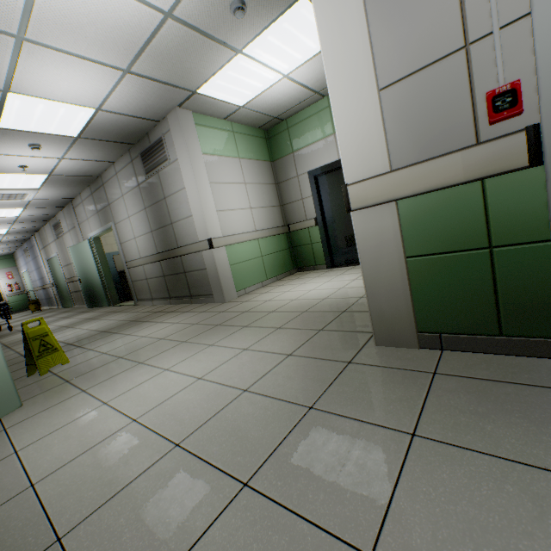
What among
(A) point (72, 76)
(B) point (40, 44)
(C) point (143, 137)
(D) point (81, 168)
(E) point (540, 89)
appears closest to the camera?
(E) point (540, 89)

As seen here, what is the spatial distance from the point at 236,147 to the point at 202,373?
15.2 feet

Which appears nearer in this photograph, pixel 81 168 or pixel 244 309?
pixel 244 309

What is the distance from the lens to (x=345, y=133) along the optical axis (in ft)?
5.77

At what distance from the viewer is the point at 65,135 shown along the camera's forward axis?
455 cm

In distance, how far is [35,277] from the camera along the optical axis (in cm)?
1361

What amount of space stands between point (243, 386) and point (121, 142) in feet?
17.8

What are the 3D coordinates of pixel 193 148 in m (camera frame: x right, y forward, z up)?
(-1.38, 4.61, 2.12)

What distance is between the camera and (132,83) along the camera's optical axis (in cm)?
364

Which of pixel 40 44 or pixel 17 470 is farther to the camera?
pixel 40 44

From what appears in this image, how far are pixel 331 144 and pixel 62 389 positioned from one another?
18.1ft

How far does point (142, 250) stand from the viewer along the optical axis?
248 inches

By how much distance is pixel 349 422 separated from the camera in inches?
50.8

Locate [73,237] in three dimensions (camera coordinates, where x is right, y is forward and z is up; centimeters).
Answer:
(-652, 890, 124)

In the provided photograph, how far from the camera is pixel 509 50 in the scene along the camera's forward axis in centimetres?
126

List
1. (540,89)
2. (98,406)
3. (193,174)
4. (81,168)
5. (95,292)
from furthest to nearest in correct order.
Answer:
(95,292) > (81,168) > (193,174) > (98,406) > (540,89)

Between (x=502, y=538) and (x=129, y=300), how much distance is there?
31.2 ft

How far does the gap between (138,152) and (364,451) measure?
617 centimetres

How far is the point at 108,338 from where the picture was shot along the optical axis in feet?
13.5

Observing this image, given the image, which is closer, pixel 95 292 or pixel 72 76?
pixel 72 76

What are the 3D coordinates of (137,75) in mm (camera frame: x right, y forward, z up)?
(-1764, 3518, 2556)

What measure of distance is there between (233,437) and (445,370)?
1.19 metres

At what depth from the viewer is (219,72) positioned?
3.81 m
